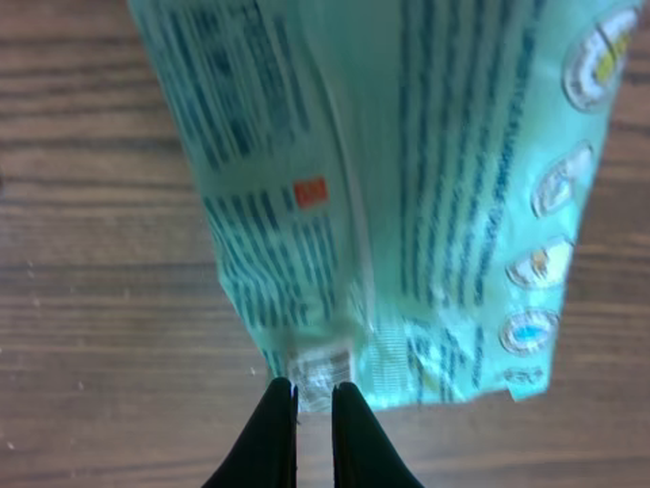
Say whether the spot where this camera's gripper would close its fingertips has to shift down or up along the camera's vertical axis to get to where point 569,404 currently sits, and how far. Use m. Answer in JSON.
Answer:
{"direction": "down", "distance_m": 0.019}

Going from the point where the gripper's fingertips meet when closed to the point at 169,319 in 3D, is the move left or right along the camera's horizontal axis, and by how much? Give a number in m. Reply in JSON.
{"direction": "left", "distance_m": 0.045}

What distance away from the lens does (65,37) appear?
8.4cm

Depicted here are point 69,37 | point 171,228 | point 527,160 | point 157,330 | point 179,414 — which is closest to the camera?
point 527,160

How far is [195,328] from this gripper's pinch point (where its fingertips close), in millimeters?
52

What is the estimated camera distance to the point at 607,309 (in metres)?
0.120

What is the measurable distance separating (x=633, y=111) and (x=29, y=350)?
174 millimetres

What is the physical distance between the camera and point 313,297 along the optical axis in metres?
0.084

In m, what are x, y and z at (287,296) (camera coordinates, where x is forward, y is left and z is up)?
(0.084, 0.007, -0.010)

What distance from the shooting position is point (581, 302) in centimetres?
11.8

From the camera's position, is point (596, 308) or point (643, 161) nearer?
point (643, 161)

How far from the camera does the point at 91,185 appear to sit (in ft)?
0.336

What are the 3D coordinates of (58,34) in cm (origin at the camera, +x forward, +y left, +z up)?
(8.4, 5.1, 4.0)

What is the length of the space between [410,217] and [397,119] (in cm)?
1.6

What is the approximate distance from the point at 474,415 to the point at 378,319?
0.087 metres

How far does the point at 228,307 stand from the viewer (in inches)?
4.86

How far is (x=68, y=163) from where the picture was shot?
9.9cm

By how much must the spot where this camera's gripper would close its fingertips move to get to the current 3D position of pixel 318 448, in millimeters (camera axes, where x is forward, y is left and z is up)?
(69, 2, -42)

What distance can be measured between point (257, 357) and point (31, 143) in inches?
3.22

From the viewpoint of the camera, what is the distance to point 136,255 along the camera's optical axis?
11.4cm

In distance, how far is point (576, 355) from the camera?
5.12 inches

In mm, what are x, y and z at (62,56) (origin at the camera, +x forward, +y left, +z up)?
(86, 52, 37)

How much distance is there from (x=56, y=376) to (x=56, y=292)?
0.039 m

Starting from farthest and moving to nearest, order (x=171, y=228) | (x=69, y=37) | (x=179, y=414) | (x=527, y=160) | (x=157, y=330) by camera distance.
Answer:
(x=179, y=414) > (x=157, y=330) > (x=171, y=228) > (x=69, y=37) > (x=527, y=160)

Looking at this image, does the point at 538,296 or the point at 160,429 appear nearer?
the point at 538,296

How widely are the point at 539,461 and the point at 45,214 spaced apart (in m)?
0.183

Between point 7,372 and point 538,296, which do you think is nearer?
point 538,296
